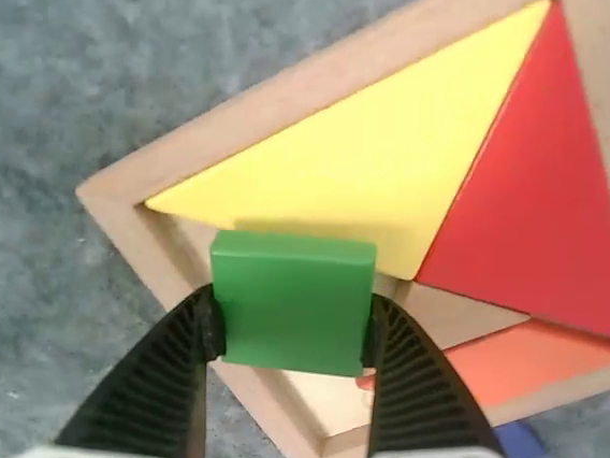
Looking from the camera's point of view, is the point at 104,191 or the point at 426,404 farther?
the point at 104,191

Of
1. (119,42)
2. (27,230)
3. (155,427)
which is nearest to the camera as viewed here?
(155,427)

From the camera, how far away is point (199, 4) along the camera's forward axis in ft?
0.36

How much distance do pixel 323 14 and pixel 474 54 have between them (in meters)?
0.04

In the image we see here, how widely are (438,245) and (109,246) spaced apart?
0.09 meters

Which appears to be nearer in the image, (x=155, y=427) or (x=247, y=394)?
(x=155, y=427)

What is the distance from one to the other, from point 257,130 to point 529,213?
0.232 ft

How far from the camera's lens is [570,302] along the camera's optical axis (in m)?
0.13

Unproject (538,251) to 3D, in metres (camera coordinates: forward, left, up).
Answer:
(0.125, -0.060, -0.006)

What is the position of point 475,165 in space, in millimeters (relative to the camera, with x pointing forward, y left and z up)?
(116, -41, 15)

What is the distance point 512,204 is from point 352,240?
4.1 cm

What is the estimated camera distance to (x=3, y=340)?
6.12 inches

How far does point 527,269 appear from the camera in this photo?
0.13m

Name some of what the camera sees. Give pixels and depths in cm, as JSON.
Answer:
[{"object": "large yellow triangle", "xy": [376, 154], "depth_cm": 11.6}, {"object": "large red triangle", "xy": [537, 208], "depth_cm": 12.0}, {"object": "square wooden tray", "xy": [311, 70], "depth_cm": 11.0}]

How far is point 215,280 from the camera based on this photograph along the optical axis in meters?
0.12

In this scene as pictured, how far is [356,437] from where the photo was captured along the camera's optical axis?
0.16 m

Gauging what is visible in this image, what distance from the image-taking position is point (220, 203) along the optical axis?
12.3 cm

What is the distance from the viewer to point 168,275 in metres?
0.13
